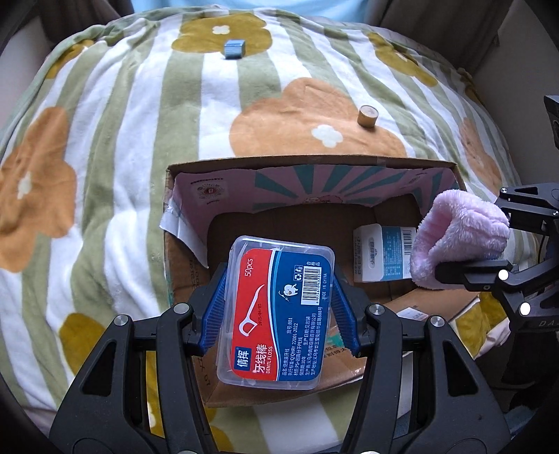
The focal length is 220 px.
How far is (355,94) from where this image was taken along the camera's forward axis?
0.369 metres

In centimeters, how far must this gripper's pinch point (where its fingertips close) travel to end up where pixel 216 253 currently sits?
12.3

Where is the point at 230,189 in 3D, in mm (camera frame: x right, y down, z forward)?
(-44, -23, 190)

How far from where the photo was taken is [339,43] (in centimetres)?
45.8

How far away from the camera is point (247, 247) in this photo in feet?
0.351

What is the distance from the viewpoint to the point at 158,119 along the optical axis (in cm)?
28.9

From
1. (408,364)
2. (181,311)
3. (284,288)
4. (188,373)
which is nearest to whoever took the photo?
(188,373)

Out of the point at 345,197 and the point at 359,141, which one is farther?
the point at 359,141

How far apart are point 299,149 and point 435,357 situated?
0.285 metres

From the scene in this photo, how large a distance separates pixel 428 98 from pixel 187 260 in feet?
2.271

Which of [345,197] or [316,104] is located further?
[316,104]

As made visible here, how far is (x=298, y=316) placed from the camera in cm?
9.5

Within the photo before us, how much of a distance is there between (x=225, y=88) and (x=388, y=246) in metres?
0.356

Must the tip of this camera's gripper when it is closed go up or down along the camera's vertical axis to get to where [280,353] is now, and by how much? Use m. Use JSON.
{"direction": "down", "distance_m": 0.032}

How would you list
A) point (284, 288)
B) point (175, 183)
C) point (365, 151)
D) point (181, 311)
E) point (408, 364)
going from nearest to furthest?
point (181, 311) < point (284, 288) < point (175, 183) < point (408, 364) < point (365, 151)

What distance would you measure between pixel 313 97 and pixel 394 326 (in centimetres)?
38.6

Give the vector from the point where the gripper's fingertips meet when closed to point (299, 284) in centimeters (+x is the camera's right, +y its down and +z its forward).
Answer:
(1.0, -0.1, -3.0)

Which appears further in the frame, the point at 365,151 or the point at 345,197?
the point at 365,151

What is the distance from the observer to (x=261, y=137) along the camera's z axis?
297 mm

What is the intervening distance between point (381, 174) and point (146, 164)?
0.306 metres

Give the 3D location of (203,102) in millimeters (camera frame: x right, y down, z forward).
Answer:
(-128, -189, 309)

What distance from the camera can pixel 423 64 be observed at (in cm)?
54.3

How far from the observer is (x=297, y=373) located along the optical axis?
0.279 ft

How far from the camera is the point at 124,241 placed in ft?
0.709

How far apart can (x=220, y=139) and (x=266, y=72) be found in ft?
0.621

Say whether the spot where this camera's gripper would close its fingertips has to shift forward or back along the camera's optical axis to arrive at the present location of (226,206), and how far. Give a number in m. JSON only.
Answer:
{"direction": "forward", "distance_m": 0.092}

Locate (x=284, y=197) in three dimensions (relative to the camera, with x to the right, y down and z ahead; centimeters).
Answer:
(0.4, -1.8, 22.5)
